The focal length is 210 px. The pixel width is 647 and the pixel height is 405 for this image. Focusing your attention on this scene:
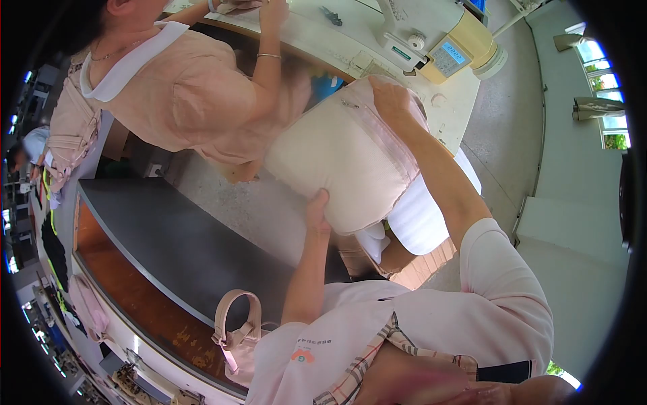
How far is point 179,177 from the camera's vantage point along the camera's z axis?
3.863 ft

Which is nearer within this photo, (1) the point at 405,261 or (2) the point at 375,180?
(2) the point at 375,180

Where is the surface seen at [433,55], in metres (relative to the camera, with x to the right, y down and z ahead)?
(0.265, -0.338, 0.337)

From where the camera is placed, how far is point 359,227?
0.43 meters

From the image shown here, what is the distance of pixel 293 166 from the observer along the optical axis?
384mm

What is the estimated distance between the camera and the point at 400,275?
2.776 ft

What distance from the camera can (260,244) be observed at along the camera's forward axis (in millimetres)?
1257

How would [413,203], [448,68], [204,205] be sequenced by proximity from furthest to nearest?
[204,205] > [413,203] > [448,68]

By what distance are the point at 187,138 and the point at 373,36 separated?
1.727ft

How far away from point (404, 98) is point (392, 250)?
2.743 feet

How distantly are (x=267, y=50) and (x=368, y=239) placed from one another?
2.673 ft

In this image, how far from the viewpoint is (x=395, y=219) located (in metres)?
0.60

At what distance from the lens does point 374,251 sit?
0.88 meters

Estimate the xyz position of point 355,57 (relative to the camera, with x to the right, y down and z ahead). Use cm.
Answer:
(9.0, -36.4, 43.1)

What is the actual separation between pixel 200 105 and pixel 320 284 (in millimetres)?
389

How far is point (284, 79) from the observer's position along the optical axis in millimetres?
579

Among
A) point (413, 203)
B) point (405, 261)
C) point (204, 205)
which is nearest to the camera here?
point (413, 203)

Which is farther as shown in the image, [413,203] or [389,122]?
[413,203]

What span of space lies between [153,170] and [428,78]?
4.777 ft

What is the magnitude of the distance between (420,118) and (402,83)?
0.350 ft

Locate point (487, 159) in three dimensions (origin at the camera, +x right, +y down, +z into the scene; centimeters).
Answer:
(135.5, -34.0, 124.7)

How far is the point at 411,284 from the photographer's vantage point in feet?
2.88
